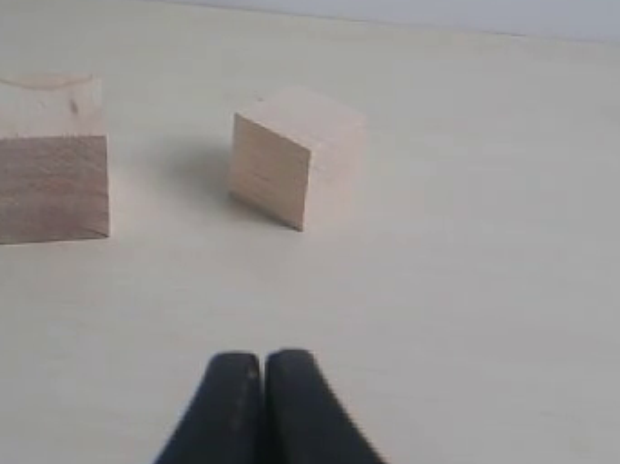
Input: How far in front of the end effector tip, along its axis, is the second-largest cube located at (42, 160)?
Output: About 11.1 inches
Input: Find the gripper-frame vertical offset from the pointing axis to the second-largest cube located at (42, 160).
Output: 2.5 inches down
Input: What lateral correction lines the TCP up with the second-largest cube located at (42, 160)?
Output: 3.6 inches left
